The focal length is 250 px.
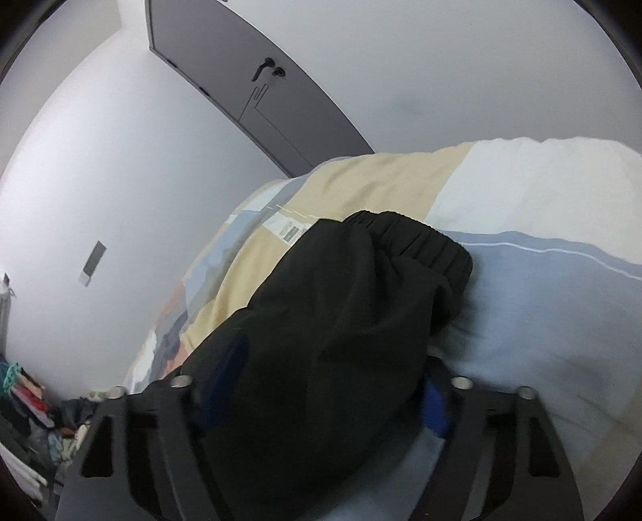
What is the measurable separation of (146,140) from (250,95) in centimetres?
82.8

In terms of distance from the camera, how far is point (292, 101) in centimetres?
93.6

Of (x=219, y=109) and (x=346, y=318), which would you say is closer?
(x=346, y=318)

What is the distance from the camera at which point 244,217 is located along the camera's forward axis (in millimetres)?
539

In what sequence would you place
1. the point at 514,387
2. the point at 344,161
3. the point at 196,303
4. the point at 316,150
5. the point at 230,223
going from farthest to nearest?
the point at 316,150
the point at 230,223
the point at 196,303
the point at 344,161
the point at 514,387

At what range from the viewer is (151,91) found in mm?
1106

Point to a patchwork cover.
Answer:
[542, 281]

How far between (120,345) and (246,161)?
1.693m

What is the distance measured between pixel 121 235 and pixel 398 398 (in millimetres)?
1828

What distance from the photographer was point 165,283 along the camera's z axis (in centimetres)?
148.5

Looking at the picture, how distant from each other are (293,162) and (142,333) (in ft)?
5.377

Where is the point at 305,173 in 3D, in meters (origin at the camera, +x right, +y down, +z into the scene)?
(-0.089, -0.621, 1.531)

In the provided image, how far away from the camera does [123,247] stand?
129.0 centimetres

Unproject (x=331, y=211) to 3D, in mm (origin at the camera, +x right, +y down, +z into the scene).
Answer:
(14, -61, 261)

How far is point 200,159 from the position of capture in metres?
1.436

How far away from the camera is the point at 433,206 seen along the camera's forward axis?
16.3cm

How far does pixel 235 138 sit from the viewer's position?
59.83 inches

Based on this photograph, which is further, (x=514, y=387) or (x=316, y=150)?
(x=316, y=150)
